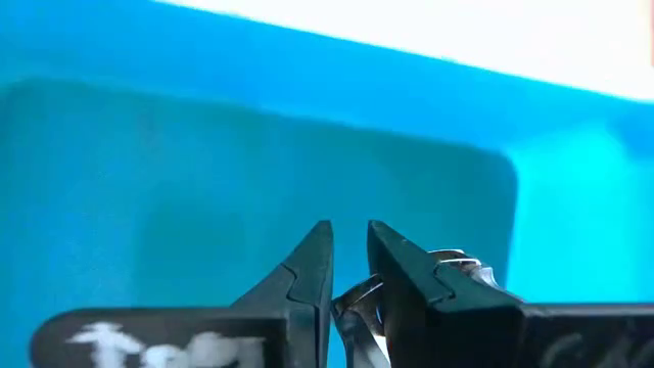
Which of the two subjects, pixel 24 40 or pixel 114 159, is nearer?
pixel 24 40

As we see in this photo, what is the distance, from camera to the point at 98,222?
13.7cm

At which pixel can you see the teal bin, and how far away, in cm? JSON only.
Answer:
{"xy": [204, 153], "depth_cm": 14.3}

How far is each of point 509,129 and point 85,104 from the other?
174mm

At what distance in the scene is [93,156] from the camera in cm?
13.7

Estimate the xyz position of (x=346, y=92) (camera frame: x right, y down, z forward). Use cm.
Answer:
(0.8, -3.2, 11.9)

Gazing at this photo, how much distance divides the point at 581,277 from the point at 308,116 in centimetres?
12.7

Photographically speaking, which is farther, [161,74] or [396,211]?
[396,211]

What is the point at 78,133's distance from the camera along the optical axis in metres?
0.136

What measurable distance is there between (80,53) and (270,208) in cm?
9.1

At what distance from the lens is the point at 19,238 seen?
0.133 m

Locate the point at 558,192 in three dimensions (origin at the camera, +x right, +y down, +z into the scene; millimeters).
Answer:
(101, 5, 142)

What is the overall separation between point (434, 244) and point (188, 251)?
4.38 inches

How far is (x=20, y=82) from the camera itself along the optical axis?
132 millimetres

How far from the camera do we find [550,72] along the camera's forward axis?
0.551ft

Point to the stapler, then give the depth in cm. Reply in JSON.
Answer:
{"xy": [358, 307], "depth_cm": 9.3}

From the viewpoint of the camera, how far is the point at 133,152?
139mm

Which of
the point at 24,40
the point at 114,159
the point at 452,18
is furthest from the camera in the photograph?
the point at 452,18

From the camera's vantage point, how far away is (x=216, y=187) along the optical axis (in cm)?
14.4
